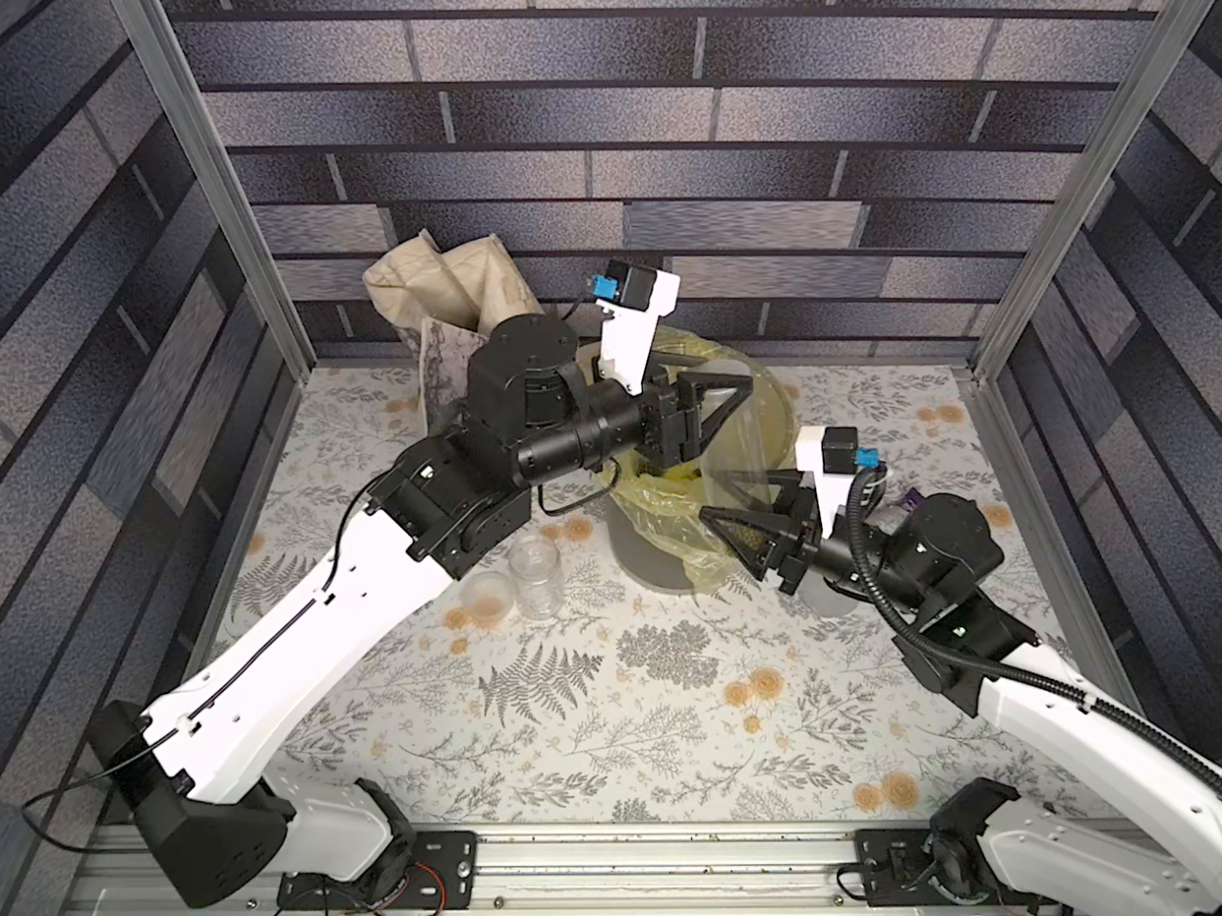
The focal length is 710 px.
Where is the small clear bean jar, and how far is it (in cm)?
(541, 591), 93.9 cm
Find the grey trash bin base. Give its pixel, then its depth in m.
(661, 563), 0.719 m
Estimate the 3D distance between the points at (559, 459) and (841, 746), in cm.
57.4
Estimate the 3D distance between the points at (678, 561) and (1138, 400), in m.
0.660
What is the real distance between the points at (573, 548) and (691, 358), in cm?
47.9
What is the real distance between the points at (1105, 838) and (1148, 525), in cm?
47.7
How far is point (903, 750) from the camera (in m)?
0.835
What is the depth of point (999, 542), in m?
1.012
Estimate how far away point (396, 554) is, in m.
0.438
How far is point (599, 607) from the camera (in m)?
0.951
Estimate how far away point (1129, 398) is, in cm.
92.4
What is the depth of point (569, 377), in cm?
45.2
